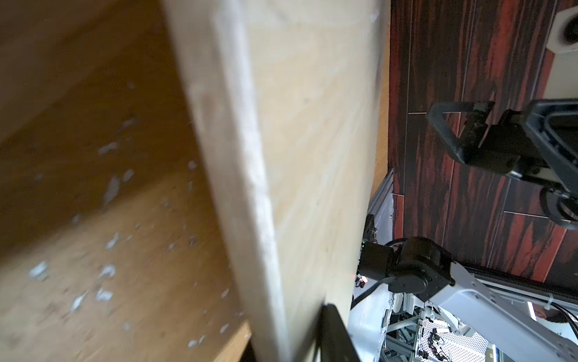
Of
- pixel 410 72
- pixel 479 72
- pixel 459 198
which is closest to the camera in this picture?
pixel 479 72

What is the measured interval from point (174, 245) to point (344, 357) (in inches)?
4.92

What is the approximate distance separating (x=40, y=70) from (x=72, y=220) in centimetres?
6.0

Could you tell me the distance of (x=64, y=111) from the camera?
0.338 ft

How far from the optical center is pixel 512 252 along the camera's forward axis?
1.960ft

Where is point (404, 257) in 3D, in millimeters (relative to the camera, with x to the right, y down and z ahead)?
(195, 120, 381)

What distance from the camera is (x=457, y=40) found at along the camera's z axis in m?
0.474

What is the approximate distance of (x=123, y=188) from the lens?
12.5cm

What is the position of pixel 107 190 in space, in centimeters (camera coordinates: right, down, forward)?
(-9.2, 0.5, 11.9)

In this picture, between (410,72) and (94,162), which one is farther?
(410,72)

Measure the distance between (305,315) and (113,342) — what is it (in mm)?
123

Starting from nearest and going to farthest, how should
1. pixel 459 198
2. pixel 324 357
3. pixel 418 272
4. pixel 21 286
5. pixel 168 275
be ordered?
pixel 324 357, pixel 21 286, pixel 168 275, pixel 418 272, pixel 459 198

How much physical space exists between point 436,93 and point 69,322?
0.668 meters

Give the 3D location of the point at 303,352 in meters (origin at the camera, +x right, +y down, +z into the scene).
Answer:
(0.005, 0.052, 0.073)

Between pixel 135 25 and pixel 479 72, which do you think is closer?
pixel 135 25

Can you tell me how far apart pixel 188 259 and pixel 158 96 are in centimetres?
10.0

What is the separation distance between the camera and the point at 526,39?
16.18 inches

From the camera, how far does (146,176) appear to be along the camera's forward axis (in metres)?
0.133

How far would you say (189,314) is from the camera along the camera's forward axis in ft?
0.545

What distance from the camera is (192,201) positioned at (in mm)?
158

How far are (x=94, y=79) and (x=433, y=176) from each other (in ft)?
2.306

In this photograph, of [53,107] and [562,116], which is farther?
[562,116]

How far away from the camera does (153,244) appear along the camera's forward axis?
140 millimetres
